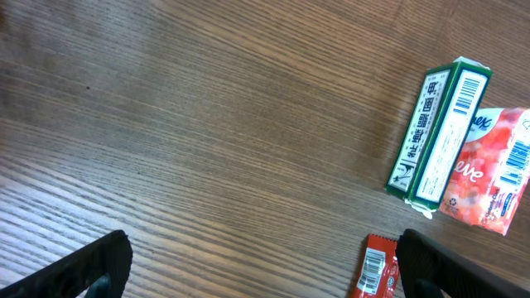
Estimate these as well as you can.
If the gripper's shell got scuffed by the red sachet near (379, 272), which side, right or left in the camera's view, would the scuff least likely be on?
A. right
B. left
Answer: B. left
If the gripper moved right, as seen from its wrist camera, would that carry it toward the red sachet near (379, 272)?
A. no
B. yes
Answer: B. yes
